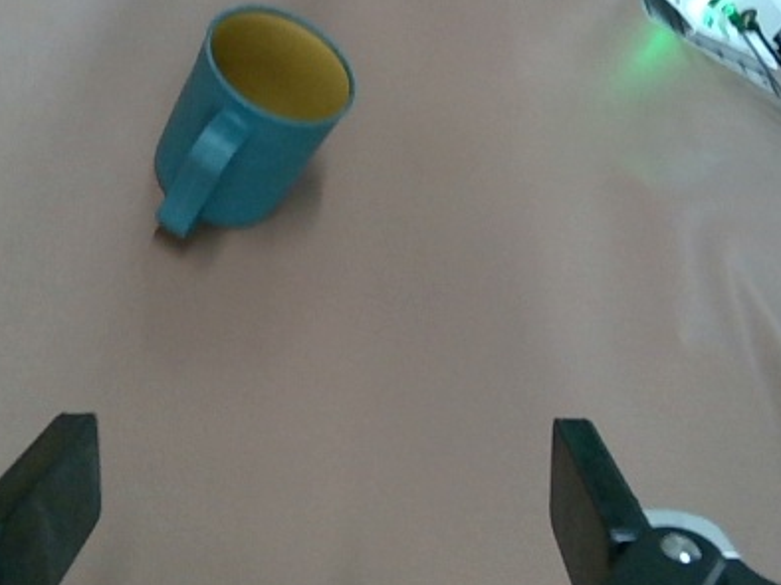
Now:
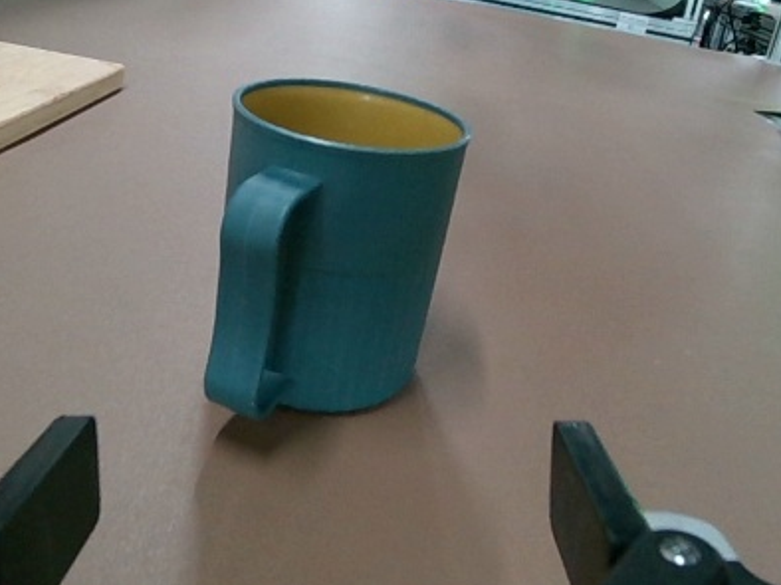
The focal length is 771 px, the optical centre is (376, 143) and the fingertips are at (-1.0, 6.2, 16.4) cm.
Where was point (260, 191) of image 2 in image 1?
[210, 146]
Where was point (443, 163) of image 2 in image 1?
[329, 125]
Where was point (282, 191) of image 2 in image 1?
[224, 146]
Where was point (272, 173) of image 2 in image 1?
[221, 121]
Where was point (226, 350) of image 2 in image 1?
[173, 207]
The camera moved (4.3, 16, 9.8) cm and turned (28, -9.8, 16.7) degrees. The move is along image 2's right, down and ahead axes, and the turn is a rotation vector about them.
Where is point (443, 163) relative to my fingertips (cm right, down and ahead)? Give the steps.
Match in image 1: (329, 125)
Lens distortion: small
Without the rotation = (329, 125) rotated by (-28, 9.8, -16.7) degrees = (521, 522)
Parallax in y = 522 − 163 = 359 px
Pixels from centre = 522 − 143 = 379 px
Depth = (focal length × move down − pixels from centre × move ahead) / parallax = (771 × 16 − 379 × 9.8) / 359 = (12336 − 3714.2) / 359 = 8621.8 / 359 = 24.0 cm
Right of the camera = (x − centre x) × depth / focal length = (443 − 376) × 24.0 / 771 = 2.1 cm
Down from the camera = (y − centre y) × depth / focal length = (163 − 143) × 24.0 / 771 = 0.6 cm
Offset = (right, down, depth) − fingertips = (2.1, 0.6, 24.0) − (-1.0, 6.2, 16.4) = (3.1, -5.6, 7.6) cm
Between the fingers? no
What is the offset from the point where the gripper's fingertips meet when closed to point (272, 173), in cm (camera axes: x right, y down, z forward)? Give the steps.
Match in image 1: (221, 121)
Lens distortion: small
Without the rotation = (221, 121) rotated by (-28, 9.8, -16.7) degrees = (405, 549)
Parallax in y = 549 − 173 = 376 px
Pixels from centre = 549 − 143 = 406 px
Depth = (focal length × move down − pixels from centre × move ahead) / parallax = (771 × 16 − 406 × 9.8) / 376 = (12336 − 3978.8) / 376 = 8357.2 / 376 = 22.2 cm
Right of the camera = (x − centre x) × depth / focal length = (272 − 376) × 22.2 / 771 = -3.0 cm
Down from the camera = (y − centre y) × depth / focal length = (173 − 143) × 22.2 / 771 = 0.9 cm
Offset = (right, down, depth) − fingertips = (-3.0, 0.9, 22.2) − (-1.0, 6.2, 16.4) = (-2.0, -5.3, 5.8) cm
Between the fingers? no
